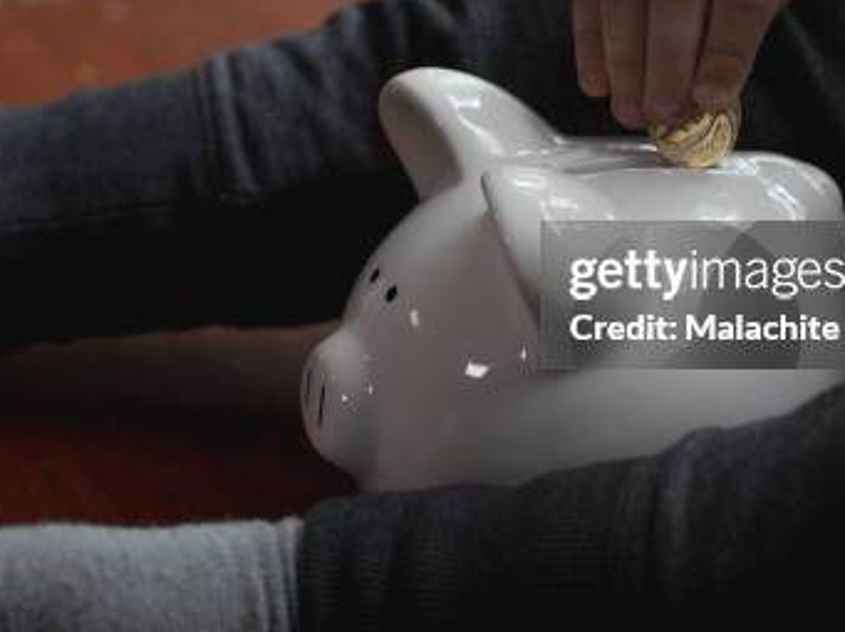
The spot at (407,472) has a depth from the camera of 0.869 metres.
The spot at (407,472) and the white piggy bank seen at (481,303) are 0.052 metres apart.
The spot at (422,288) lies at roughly 0.862 metres from the camera.
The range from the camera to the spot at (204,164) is 0.967 metres.
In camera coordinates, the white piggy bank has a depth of 0.851 metres.
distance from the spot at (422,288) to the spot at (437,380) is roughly 0.025 metres
